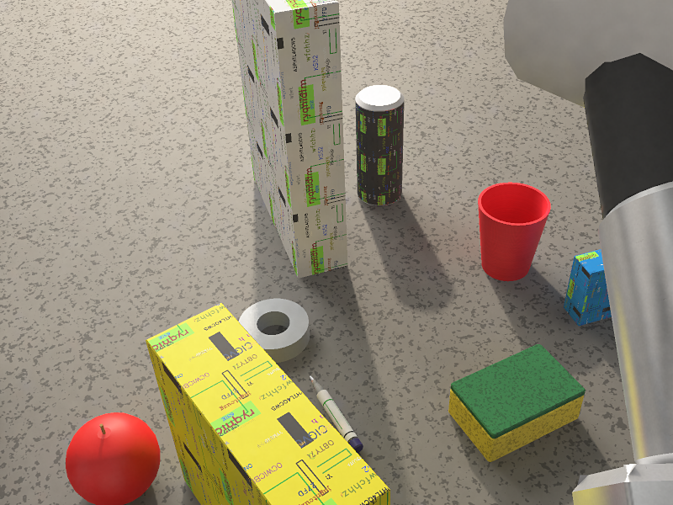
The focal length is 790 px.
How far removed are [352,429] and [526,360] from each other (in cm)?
16.2

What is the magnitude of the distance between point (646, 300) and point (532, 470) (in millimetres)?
456

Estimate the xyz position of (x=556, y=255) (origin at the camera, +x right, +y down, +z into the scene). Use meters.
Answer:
(0.236, 0.003, 0.843)

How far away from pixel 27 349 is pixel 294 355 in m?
0.262

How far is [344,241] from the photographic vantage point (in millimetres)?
817

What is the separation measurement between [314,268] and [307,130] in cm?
16.8

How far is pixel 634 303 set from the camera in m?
0.227

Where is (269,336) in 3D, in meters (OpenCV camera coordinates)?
(-0.063, 0.079, 0.741)

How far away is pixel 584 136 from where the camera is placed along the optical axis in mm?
1018

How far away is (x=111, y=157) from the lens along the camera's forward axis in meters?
1.019

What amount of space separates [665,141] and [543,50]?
0.197 feet

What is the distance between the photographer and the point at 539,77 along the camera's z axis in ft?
0.936

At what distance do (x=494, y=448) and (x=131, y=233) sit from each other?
482 millimetres

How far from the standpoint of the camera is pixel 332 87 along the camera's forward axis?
27.52 inches

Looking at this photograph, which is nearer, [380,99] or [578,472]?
[578,472]

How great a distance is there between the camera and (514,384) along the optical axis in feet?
2.171

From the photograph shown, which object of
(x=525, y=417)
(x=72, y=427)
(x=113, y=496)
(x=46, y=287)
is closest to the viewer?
(x=113, y=496)

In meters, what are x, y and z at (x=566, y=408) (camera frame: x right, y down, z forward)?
(0.192, 0.130, 0.656)

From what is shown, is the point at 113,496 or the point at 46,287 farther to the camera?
the point at 46,287

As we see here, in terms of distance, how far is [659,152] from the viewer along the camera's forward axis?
231mm

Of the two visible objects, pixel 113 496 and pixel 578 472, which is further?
pixel 578 472

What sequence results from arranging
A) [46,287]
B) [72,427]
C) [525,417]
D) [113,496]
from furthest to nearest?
[46,287], [72,427], [525,417], [113,496]

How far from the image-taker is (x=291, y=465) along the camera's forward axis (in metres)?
0.455
